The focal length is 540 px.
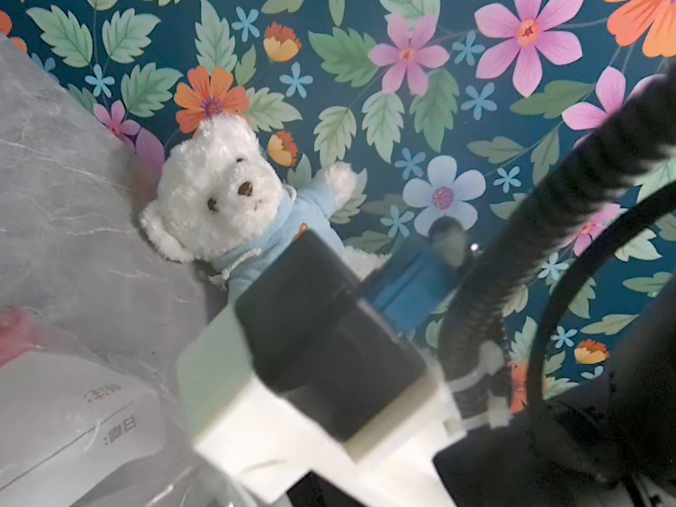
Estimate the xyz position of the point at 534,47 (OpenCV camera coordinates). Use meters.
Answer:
(0.189, -0.186, 0.587)

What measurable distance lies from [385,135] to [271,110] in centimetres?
13.3

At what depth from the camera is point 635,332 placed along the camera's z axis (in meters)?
0.146

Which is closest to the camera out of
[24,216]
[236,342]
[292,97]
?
[236,342]

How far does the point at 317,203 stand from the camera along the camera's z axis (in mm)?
585

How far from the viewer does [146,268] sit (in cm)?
48.2

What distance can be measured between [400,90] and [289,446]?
552 mm

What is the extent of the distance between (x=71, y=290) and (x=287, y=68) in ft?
1.100

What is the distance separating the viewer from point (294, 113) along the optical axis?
0.634m

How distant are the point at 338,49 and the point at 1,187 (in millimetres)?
358

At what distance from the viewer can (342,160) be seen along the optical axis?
65.1cm

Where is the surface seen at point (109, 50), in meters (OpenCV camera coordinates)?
(-0.263, -0.214, 0.622)

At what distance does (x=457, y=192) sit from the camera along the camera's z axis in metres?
0.653

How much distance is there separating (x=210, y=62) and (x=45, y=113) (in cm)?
18.6

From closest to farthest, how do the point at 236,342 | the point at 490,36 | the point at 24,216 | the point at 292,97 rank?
1. the point at 236,342
2. the point at 24,216
3. the point at 490,36
4. the point at 292,97

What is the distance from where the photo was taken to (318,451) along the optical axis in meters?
0.105

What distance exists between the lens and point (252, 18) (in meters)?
0.596

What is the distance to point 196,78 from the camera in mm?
627

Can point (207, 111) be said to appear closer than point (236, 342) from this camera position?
No

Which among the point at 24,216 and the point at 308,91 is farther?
the point at 308,91

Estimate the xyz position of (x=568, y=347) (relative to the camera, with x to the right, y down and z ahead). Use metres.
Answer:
(0.292, 0.117, 0.722)

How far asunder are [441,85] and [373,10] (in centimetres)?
10.0

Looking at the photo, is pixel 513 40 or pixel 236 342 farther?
pixel 513 40
